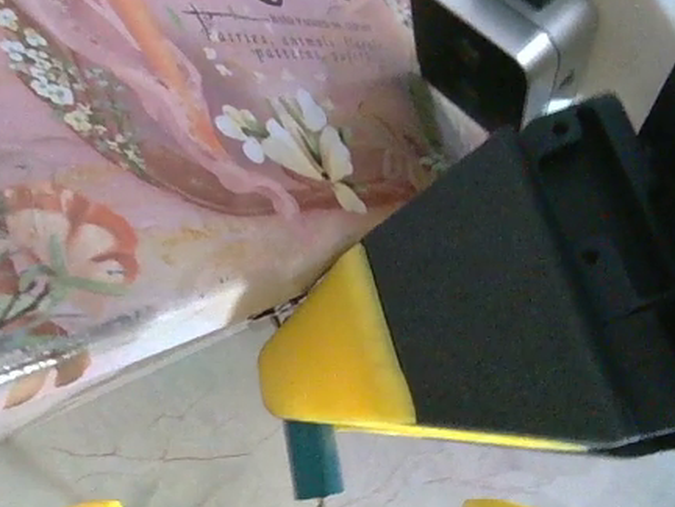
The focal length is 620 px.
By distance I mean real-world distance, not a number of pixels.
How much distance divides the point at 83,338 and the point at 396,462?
0.585 ft

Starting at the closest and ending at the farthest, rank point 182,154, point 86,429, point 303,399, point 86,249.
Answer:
point 86,249 < point 182,154 < point 303,399 < point 86,429

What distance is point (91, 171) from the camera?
8.8cm

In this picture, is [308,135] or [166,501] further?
[166,501]

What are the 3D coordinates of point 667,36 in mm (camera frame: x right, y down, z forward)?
(69, -45, 137)

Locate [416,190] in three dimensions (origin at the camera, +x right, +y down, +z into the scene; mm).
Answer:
(19, -15, 154)

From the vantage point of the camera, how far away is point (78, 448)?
149 mm

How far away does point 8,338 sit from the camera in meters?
0.068

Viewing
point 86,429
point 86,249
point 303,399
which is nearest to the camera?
point 86,249

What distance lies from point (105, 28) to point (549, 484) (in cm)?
28.3

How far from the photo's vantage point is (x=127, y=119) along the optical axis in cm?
9.8

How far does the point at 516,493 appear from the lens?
275 millimetres

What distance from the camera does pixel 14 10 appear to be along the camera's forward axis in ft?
0.302

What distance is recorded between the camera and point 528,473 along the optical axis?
28.9cm

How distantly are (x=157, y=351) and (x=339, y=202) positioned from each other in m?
0.054

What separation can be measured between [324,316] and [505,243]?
0.119 feet

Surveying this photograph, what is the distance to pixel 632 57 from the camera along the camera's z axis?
14.8 cm

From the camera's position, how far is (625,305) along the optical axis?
4.22 inches

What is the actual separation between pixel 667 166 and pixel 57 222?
104 mm

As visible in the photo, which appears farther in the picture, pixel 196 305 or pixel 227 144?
pixel 227 144

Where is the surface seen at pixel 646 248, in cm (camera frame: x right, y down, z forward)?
(5.3, -0.1, 11.1)

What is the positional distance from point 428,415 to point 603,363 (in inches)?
1.16
